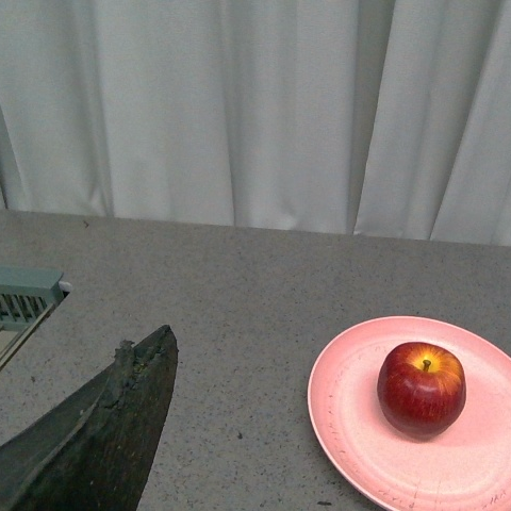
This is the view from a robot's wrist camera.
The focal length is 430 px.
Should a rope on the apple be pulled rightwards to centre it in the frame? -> no
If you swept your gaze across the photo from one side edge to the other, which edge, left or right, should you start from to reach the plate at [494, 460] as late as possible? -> left
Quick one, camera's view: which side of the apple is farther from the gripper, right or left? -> right
